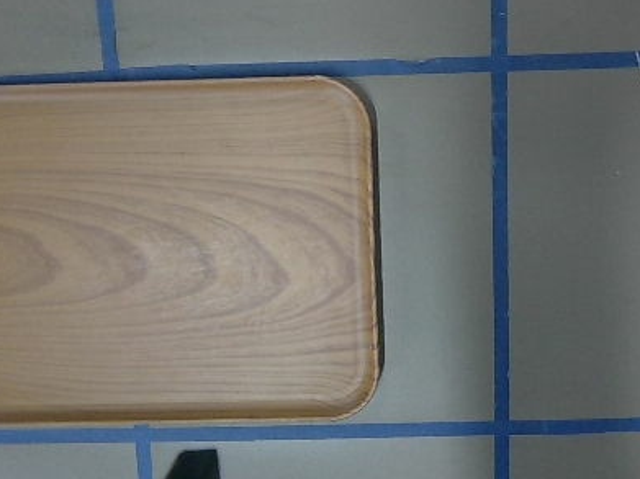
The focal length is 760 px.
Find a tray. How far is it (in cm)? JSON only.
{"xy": [126, 252], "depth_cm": 49.2}
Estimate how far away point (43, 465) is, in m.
0.516
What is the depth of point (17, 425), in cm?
51.1
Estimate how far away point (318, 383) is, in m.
0.502
